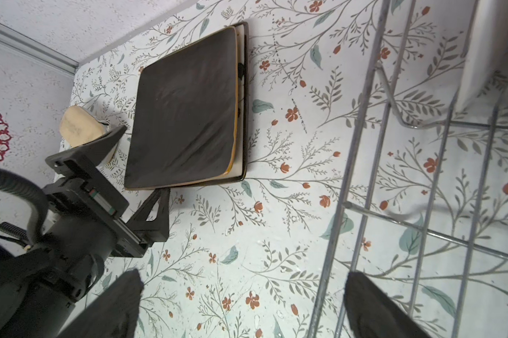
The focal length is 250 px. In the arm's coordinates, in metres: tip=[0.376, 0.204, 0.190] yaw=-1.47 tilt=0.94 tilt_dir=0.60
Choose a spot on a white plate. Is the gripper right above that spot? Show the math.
White plate: at (493, 22)
Going straight down, the gripper lands at: (342, 254)
Gap right in the image ≈ 0.100 m
Gap up in the image ≈ 0.094 m
Image right, in the arm's axes = (cos(yaw), sin(yaw)) = (cos(-1.47), sin(-1.47)) = (0.101, -0.995)
Image up, in the arm's axes = (-sin(yaw), cos(yaw)) = (0.995, 0.101)
Move = gap right · image right + gap up · image up = 0.100 · (0.101, -0.995) + 0.094 · (0.995, 0.101) = (0.104, -0.090) m
New position = tip + move = (0.376, 0.204) + (0.104, -0.090) = (0.480, 0.114) m
Distance to move = √(0.104² + (-0.090)²) = 0.138 m
Lined up (within 0.02 m)? 0.138 ≥ 0.02, so no
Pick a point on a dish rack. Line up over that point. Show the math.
Dish rack: at (493, 129)
Going straight down, the gripper lands at: (342, 254)
Gap right in the image ≈ 0.119 m
Gap up in the image ≈ 0.082 m
Image right, in the arm's axes = (cos(yaw), sin(yaw)) = (cos(-1.47), sin(-1.47)) = (0.101, -0.995)
Image up, in the arm's axes = (-sin(yaw), cos(yaw)) = (0.995, 0.101)
Move = gap right · image right + gap up · image up = 0.119 · (0.101, -0.995) + 0.082 · (0.995, 0.101) = (0.094, -0.110) m
New position = tip + move = (0.376, 0.204) + (0.094, -0.110) = (0.470, 0.094) m
Distance to move = √(0.094² + (-0.110)²) = 0.145 m
Lined up already (within 0.02 m)? 0.145 ≥ 0.02, so no
